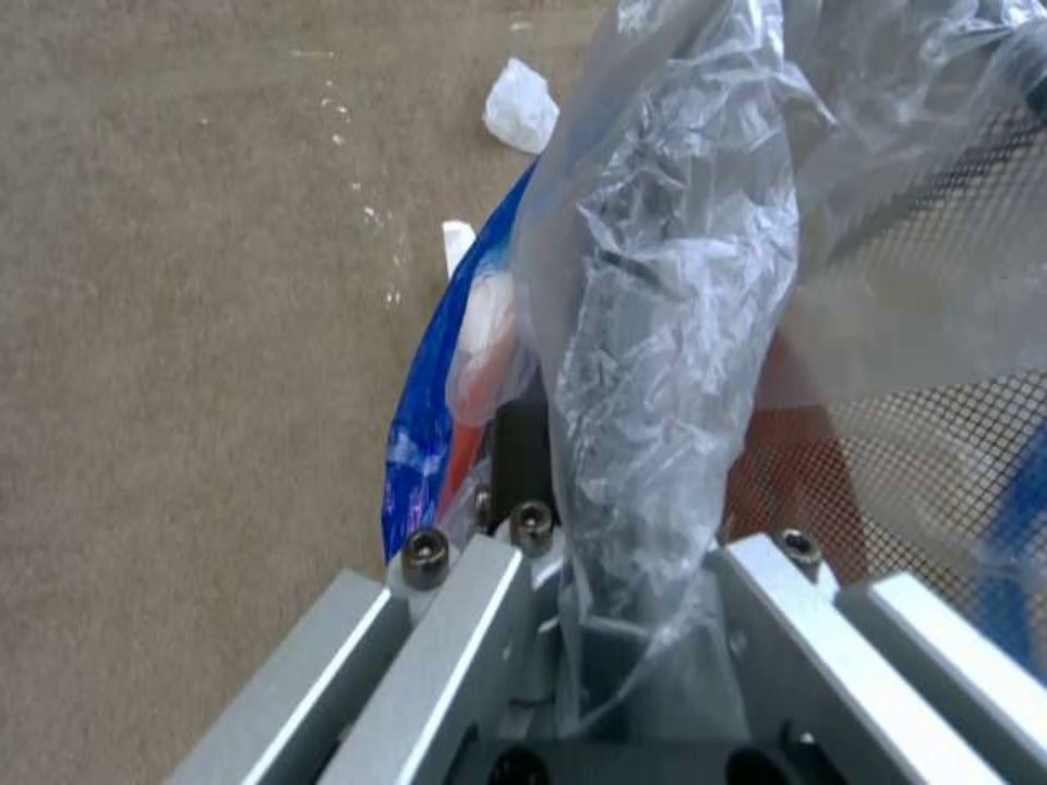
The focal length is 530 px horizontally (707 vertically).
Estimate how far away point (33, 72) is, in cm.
42.9
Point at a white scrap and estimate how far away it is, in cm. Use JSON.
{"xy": [521, 112], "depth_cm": 57.6}
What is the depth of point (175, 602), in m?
0.359
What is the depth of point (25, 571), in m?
0.336
